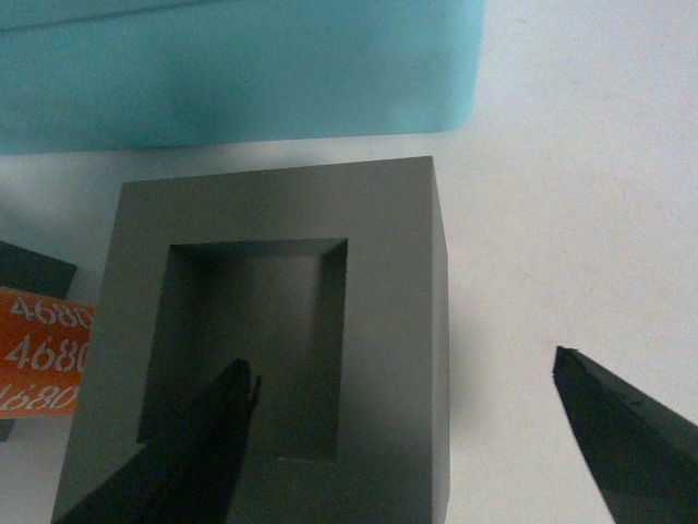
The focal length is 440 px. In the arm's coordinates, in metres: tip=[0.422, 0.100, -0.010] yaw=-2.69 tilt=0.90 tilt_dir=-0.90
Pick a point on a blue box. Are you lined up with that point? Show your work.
Blue box: at (218, 75)
Going straight down, the gripper lands at: (383, 364)
Offset right in the image: about -0.065 m
Offset up in the image: about 0.111 m
Image right, in the arm's axes = (cos(yaw), sin(yaw)) = (cos(-2.69), sin(-2.69)) = (-0.900, -0.436)
Image up, in the arm's axes = (-sin(yaw), cos(yaw)) = (0.436, -0.900)
Move = offset right * image right + offset up * image up = -0.065 * (-0.900, -0.436) + 0.111 * (0.436, -0.900) = (0.107, -0.072) m
New position = tip + move = (0.422, 0.100) + (0.107, -0.072) = (0.529, 0.028) m
Distance to move = sqrt(0.107^2 + (-0.072)^2) = 0.129 m
Lined up (within 0.02 m)? 0.129 >= 0.02, so no
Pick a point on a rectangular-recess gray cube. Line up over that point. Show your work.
Rectangular-recess gray cube: at (393, 251)
Going straight down, the gripper lands at: (383, 364)
Offset right in the image: about 0.004 m
Offset up in the image: about 0.025 m
Image right, in the arm's axes = (cos(yaw), sin(yaw)) = (cos(-2.69), sin(-2.69)) = (-0.900, -0.436)
Image up, in the arm's axes = (-sin(yaw), cos(yaw)) = (0.436, -0.900)
Move = offset right * image right + offset up * image up = 0.004 * (-0.900, -0.436) + 0.025 * (0.436, -0.900) = (0.007, -0.024) m
New position = tip + move = (0.422, 0.100) + (0.007, -0.024) = (0.429, 0.076) m
Distance to move = sqrt(0.007^2 + (-0.024)^2) = 0.025 m
Already lined up (within 0.02 m)? 0.025 >= 0.02, so no
